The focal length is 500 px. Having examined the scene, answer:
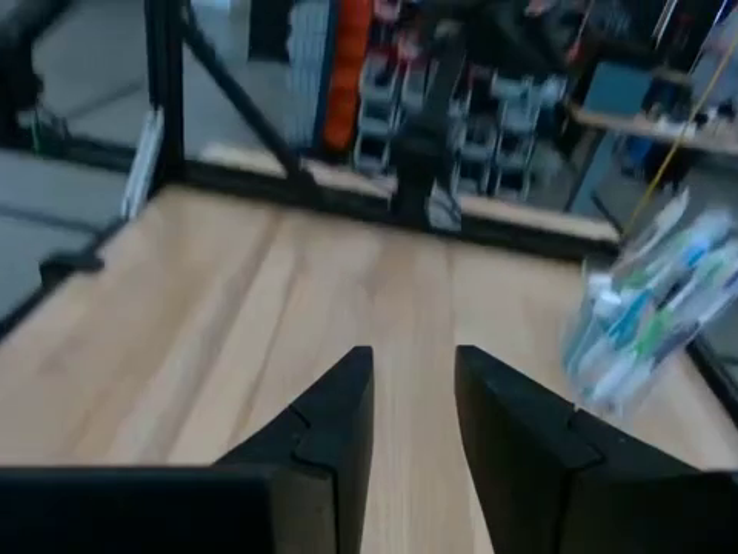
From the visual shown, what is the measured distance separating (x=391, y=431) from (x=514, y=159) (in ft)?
6.84

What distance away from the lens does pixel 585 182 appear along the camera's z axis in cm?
254.4

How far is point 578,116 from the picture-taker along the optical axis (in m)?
2.11

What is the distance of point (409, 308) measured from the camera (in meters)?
0.59

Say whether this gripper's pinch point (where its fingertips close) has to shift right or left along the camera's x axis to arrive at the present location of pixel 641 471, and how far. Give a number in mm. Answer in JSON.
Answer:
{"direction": "right", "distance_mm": 22}

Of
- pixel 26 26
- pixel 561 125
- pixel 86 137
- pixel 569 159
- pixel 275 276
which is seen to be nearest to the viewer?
pixel 275 276

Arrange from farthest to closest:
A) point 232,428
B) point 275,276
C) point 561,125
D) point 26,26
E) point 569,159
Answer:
point 569,159
point 561,125
point 26,26
point 275,276
point 232,428

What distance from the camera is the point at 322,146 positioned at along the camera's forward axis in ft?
9.34

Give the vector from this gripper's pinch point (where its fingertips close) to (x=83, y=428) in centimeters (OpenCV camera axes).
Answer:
(-23.0, 9.8, 27.0)

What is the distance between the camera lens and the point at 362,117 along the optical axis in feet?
8.29

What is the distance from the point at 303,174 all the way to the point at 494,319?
0.34 metres

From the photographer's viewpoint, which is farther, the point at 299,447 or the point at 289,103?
the point at 289,103

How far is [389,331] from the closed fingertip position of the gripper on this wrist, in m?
0.44

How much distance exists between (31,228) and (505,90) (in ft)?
7.04

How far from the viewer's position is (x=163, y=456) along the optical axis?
372 millimetres

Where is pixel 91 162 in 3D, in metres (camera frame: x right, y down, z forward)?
(-0.414, -0.171, 0.735)

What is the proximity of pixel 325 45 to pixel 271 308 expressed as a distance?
2404 millimetres

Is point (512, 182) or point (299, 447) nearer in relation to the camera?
point (299, 447)

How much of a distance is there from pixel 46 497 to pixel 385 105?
2.58 metres

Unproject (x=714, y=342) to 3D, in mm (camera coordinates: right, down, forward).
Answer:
(1584, 300, 2273)

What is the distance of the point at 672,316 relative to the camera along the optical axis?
458 mm

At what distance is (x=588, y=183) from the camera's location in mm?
2552

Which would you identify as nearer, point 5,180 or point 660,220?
point 660,220

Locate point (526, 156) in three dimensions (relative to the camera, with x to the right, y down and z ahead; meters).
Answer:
(0.724, -0.555, 2.291)

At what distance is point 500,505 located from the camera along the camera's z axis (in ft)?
0.26

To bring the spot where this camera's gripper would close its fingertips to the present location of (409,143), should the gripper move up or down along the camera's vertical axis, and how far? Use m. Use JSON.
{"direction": "up", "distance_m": 0.200}

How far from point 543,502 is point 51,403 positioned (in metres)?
0.43
